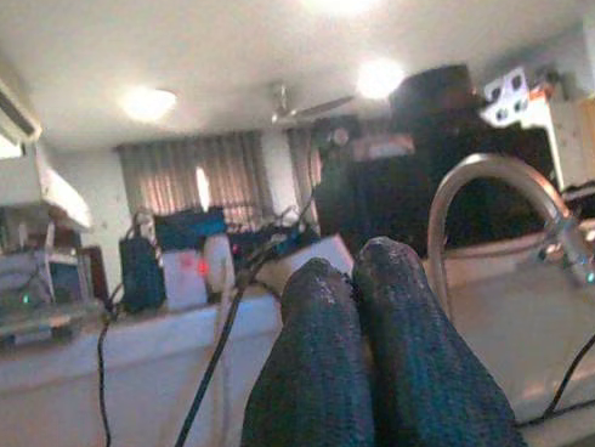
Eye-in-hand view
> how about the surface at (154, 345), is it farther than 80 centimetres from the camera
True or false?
False.
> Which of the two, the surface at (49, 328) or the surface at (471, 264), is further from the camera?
surface at (471, 264)
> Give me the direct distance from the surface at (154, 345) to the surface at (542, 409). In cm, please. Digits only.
47.0
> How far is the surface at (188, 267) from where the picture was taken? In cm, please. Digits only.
52.5
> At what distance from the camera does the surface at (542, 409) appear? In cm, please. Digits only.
58.8
